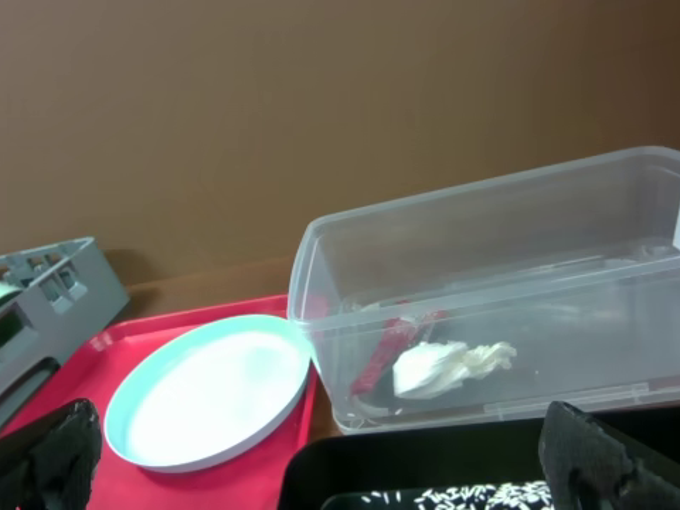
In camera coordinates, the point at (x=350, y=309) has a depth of 18.1 in.
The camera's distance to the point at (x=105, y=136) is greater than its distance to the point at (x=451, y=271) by 4.9 in.
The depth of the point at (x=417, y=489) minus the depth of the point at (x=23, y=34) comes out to -10.3 in.
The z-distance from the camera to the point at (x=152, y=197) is 24.4 in.
